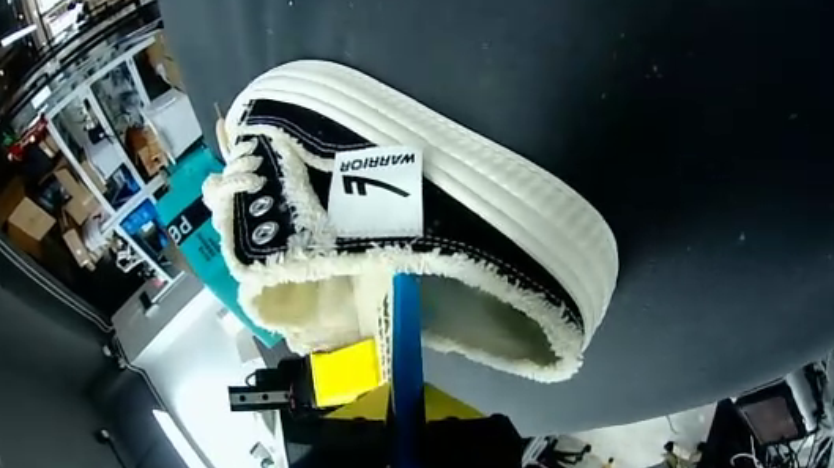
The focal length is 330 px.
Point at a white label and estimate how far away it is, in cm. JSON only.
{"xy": [376, 191], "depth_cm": 11.2}
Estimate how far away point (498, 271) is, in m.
0.096
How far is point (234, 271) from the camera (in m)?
0.106
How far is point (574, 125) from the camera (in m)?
0.094
